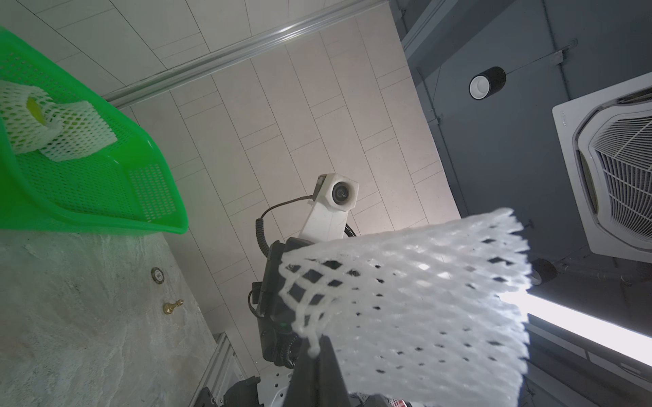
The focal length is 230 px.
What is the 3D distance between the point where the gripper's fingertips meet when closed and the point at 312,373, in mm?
25

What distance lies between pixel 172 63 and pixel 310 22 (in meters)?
0.41

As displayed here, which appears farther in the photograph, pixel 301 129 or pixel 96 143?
pixel 301 129

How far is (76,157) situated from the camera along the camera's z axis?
396 millimetres

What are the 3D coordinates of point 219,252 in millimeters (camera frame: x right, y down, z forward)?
(-306, 116, 718)

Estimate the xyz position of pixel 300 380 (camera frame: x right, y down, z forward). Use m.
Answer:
(-0.005, 0.047, 0.068)

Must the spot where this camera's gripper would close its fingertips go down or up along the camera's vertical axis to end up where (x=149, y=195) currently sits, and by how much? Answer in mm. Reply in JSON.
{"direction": "up", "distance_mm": 93}

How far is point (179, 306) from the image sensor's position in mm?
565

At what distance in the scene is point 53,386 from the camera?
10.64 inches

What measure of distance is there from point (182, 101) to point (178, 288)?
1.658 feet

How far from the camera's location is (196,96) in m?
0.68

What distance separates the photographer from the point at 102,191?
47.1 centimetres

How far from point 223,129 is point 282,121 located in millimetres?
181

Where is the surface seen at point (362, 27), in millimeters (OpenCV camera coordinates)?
(149, -562, 734)

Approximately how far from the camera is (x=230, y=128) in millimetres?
703

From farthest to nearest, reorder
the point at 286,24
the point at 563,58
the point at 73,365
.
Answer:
1. the point at 563,58
2. the point at 286,24
3. the point at 73,365

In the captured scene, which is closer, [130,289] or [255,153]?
[130,289]

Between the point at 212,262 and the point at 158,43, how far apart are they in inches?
21.87

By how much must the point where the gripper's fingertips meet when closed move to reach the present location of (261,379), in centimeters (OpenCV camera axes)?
(-10.9, 25.6, 35.5)

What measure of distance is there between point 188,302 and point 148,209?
0.825 ft

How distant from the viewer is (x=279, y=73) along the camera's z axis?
2.334 ft

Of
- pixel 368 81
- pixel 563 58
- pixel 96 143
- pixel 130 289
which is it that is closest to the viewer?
pixel 96 143

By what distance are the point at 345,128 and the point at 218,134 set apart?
399mm

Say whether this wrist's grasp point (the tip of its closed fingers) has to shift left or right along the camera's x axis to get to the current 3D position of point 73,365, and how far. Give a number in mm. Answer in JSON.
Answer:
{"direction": "left", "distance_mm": 323}

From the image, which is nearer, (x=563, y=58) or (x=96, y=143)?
(x=96, y=143)

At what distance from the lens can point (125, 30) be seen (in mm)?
488

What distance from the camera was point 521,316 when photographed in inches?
3.89
